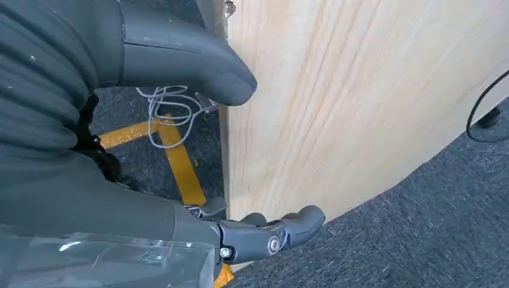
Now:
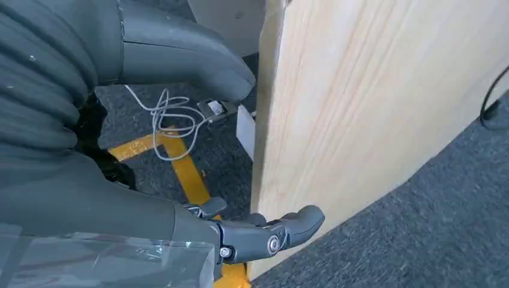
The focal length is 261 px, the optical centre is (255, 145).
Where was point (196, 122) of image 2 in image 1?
[192, 112]
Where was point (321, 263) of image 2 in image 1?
[304, 260]
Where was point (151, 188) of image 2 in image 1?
[143, 174]
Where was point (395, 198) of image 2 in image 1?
[384, 201]
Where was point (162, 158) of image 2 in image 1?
[156, 145]
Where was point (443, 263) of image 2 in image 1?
[425, 268]
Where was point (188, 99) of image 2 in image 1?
[186, 88]
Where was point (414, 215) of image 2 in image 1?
[401, 219]
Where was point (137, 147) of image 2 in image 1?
[132, 132]
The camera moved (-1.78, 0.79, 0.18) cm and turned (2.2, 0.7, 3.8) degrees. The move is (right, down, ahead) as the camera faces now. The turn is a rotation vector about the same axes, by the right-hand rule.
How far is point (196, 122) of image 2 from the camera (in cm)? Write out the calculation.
Same point in image 1: (192, 112)
Lens distortion: small
With the camera's turn undone = (192, 112) rotated by (-2.2, -0.7, -3.8) degrees = (187, 126)
Disparity in x = 187 - 196 = -9 px, too small to triangulate
Estimated depth ≈ 50.6 cm
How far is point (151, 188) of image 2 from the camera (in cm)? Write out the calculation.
Same point in image 1: (143, 174)
Lens distortion: small
With the camera's turn undone = (143, 174) rotated by (-2.2, -0.7, -3.8) degrees = (141, 192)
Disparity in x = 141 - 151 = -10 px
Pixels from centre = 141 - 255 = -114 px
Depth = (focal length * move right - pixels from centre * move ahead) / disparity = (261 * (-1.78) - (-114) * 0.18) / (-10) = (-464.58 - (-20.52)) / (-10) = -444.06 / (-10) = 44.4 cm
